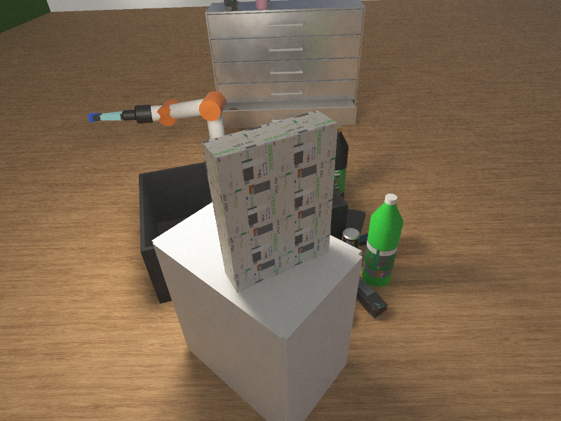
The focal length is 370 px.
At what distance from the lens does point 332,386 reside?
0.907m

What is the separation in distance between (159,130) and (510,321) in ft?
5.912

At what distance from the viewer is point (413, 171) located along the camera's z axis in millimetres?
1639

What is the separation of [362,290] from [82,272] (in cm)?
90.5

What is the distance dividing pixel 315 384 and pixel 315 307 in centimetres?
28.1

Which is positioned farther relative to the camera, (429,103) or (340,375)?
(429,103)

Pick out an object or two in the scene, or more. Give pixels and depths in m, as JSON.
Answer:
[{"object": "box", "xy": [272, 195], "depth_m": 0.564}, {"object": "bottle", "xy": [382, 243], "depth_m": 1.030}]

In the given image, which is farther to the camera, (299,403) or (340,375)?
(340,375)

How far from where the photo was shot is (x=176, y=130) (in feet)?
6.670

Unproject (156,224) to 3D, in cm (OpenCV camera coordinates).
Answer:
(-46.0, 5.3, 137.8)

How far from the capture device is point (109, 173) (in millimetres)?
1704

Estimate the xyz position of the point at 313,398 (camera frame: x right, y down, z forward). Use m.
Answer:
(0.075, 0.424, 0.836)

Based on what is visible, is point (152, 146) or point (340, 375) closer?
point (340, 375)

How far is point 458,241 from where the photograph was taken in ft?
4.218

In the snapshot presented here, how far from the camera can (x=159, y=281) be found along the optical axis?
1062 mm

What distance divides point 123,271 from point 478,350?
1081mm

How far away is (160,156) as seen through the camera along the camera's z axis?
181.0 cm

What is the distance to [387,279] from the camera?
44.56 inches
